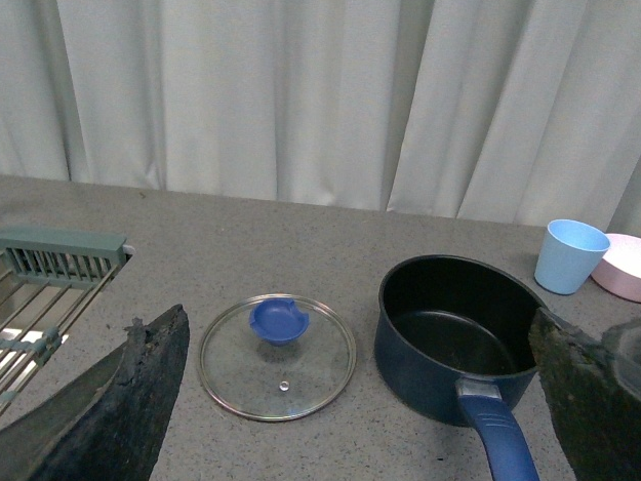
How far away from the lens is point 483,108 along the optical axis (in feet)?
2.075

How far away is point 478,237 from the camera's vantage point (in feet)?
2.222

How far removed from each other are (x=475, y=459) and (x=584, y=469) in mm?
326

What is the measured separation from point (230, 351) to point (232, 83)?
409mm

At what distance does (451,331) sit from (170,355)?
442 millimetres

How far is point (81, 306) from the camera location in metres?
0.561

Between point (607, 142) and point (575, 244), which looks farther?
point (607, 142)

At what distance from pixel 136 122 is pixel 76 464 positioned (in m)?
0.726

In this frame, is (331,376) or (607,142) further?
(607,142)

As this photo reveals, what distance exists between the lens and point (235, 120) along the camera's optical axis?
0.661 m

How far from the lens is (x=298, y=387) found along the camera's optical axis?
0.408 meters

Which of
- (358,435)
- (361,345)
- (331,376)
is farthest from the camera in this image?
(361,345)

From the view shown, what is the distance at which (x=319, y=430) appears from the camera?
371mm

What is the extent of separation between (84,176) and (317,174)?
0.444 meters

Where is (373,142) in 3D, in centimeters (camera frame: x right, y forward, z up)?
(8.5, 65.4, 15.6)

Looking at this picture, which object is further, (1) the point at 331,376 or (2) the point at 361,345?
(2) the point at 361,345

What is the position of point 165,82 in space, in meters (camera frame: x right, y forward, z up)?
(-0.245, 0.645, 0.250)

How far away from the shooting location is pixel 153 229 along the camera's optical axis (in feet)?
2.104

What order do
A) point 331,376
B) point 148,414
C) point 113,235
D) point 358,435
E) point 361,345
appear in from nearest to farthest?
point 148,414, point 358,435, point 331,376, point 361,345, point 113,235

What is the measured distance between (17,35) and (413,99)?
608mm

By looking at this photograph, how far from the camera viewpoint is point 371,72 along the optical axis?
59.6cm

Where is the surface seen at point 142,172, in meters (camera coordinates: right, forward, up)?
(-0.323, 0.739, 0.123)

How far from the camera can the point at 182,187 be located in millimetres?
747
